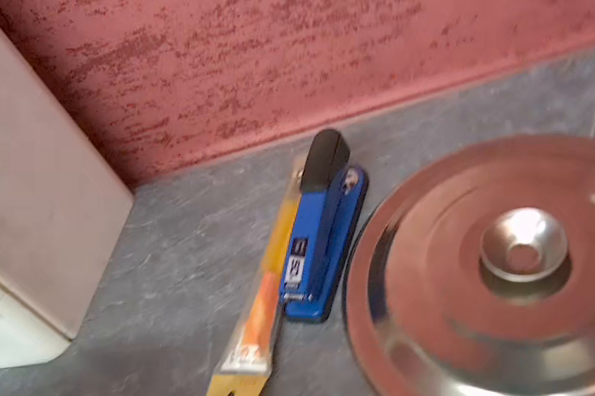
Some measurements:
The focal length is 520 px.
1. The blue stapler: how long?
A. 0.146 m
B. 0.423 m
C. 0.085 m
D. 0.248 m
A.
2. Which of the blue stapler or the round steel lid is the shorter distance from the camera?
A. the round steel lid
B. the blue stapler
A.
